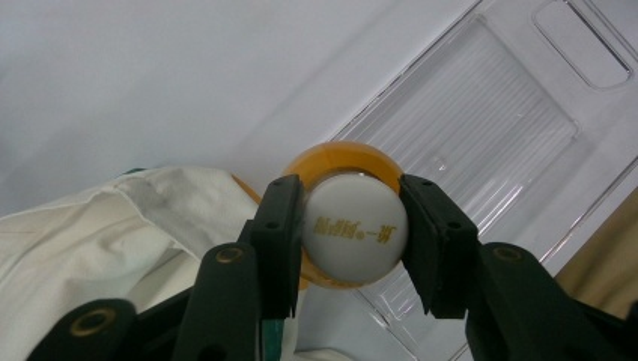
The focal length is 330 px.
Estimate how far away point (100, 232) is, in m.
0.190
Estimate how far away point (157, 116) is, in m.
0.266
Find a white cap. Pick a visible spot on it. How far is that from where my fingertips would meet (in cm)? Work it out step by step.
Where the fingertips would meet: at (347, 202), depth ~ 11.4 cm
White cap: at (355, 224), depth ~ 9.1 cm
Ahead = object depth - fingertip depth = 9.1 - 11.4 = -2.3 cm
Right of the fingertips ~ 0.1 cm
Down from the fingertips ~ 0.5 cm
Straight-line distance = sqrt(ahead**2 + right**2 + down**2) = sqrt((-2.3)**2 + 0.1**2 + 0.5**2) = 2.4 cm
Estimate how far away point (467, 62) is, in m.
0.291
